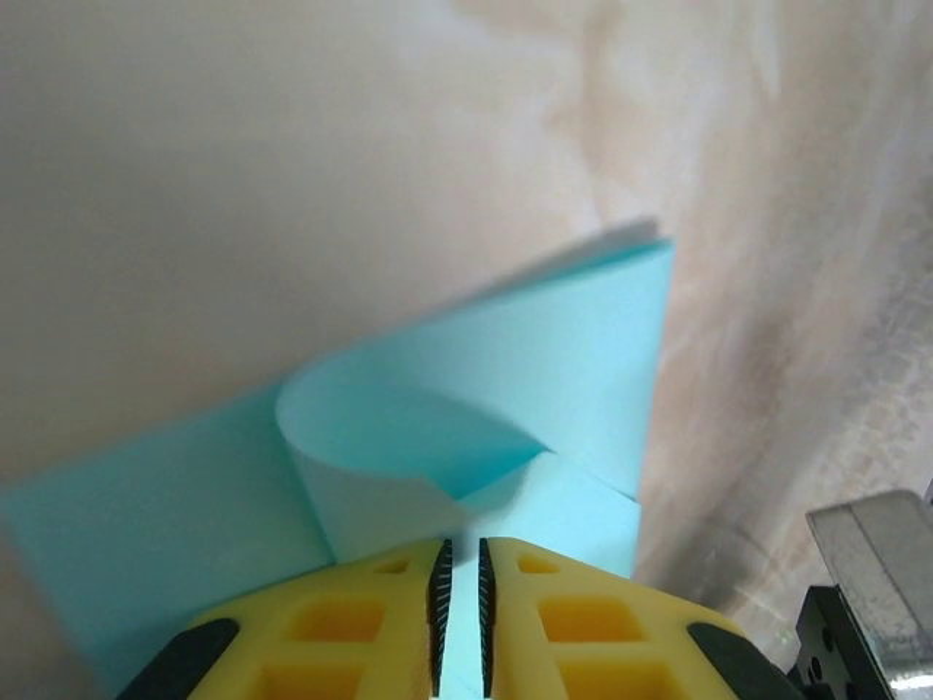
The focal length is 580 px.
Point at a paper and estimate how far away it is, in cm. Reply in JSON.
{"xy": [493, 416], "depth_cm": 8.8}
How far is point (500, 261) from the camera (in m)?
0.080
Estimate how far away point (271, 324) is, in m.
0.062
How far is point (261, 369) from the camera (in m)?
0.063
